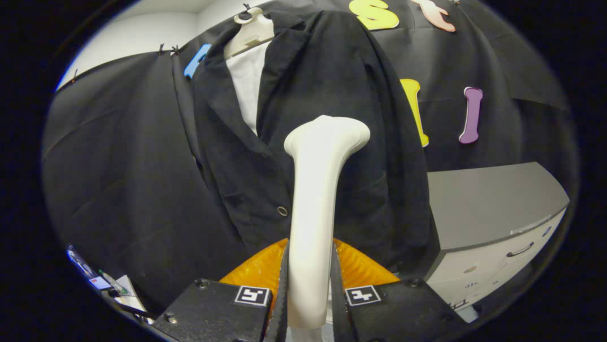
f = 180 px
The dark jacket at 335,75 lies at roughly 242 mm from the camera.
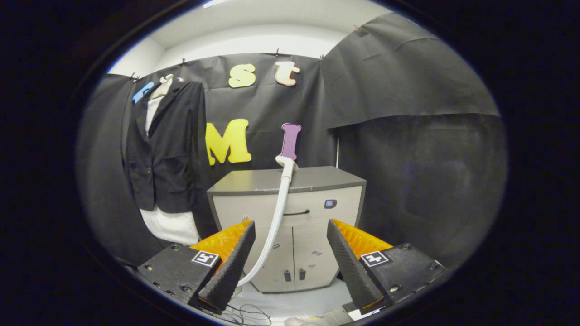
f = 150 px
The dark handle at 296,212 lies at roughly 425 mm from the camera.
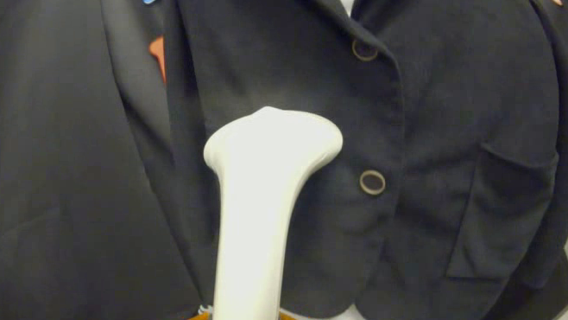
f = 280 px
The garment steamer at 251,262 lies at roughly 119 mm from the camera.
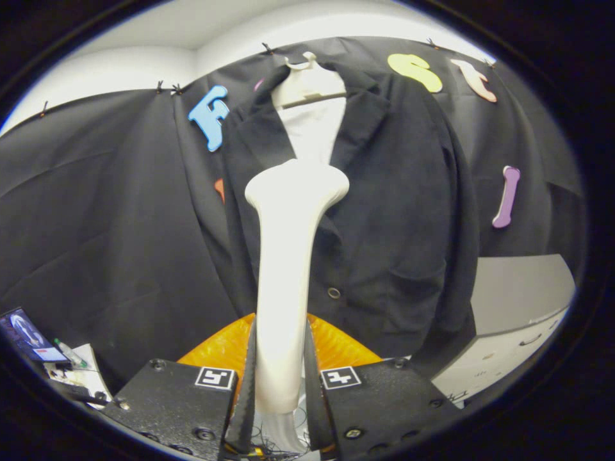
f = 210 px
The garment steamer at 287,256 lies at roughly 134 mm from the camera.
